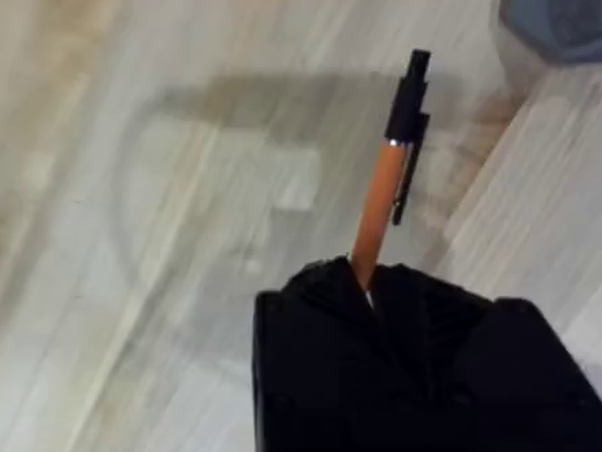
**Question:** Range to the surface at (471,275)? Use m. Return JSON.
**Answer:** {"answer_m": 0.305}

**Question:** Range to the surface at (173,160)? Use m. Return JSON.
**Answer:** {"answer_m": 0.299}

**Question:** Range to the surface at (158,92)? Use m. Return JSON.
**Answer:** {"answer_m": 0.291}

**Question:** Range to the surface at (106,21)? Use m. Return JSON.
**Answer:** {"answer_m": 0.284}

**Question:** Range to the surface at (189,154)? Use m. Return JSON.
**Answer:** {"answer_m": 0.298}

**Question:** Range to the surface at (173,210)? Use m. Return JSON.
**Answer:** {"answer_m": 0.305}

